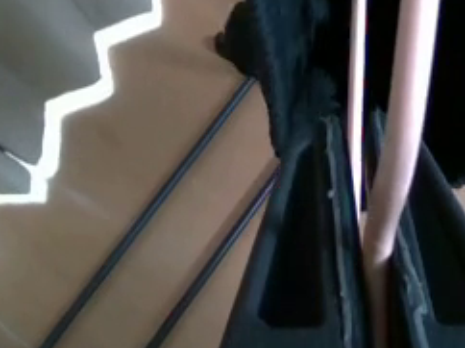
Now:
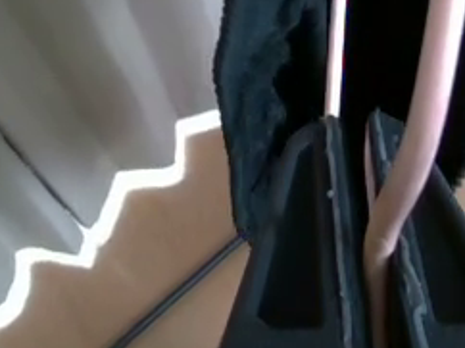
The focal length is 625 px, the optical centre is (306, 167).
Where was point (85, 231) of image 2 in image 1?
[31, 168]
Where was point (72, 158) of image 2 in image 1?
[0, 101]
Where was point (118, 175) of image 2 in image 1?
[48, 105]
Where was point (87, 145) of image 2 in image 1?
[13, 84]
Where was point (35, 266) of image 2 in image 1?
out of view
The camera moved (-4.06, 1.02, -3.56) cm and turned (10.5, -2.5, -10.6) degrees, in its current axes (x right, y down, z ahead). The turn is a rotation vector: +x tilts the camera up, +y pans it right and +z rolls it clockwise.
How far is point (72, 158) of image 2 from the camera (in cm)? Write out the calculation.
Same point in image 1: (0, 101)
Lens distortion: small
With the camera's turn undone = (0, 101) rotated by (-10.5, 2.5, 10.6) degrees = (42, 164)
Disparity in x = 42 − 72 = -30 px
Pixels from centre = 42 − 306 = -264 px
Depth = (focal length × move right − pixels from centre × move ahead) ÷ disparity = (625 × (-4.06) − (-264) × (-3.56)) ÷ (-30) = (-2537.5 − 939.84) ÷ (-30) = -3477.34 ÷ (-30) = 115.9 cm
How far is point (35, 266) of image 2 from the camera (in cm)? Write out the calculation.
Same point in image 1: out of view, so can't triangulate
Estimated depth ≈ 124.2 cm
